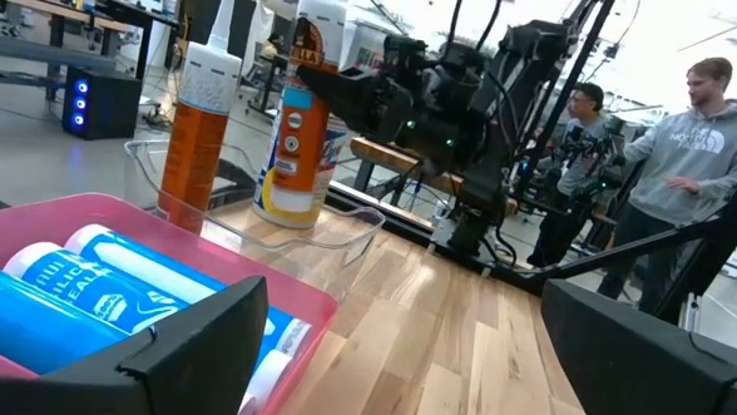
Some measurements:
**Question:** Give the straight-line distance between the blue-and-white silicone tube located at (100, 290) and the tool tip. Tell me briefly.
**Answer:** 282 mm.

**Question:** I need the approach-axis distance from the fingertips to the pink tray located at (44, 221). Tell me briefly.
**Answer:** Looks like 215 mm.

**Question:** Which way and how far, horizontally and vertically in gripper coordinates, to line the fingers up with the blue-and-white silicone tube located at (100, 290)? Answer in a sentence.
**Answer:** It's 213 mm to the left and 87 mm down in the gripper's frame.

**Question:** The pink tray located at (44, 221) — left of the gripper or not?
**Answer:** yes

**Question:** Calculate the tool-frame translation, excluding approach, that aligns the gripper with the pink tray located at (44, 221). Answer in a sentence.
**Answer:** The alignment correction needed for the pink tray located at (44, 221) in the tool frame is 285 mm to the left and 51 mm down.

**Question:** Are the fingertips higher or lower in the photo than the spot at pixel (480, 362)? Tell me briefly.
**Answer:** The fingertips are higher in the photo.

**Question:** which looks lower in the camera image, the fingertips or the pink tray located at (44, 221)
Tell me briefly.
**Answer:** The fingertips are lower in the camera image.

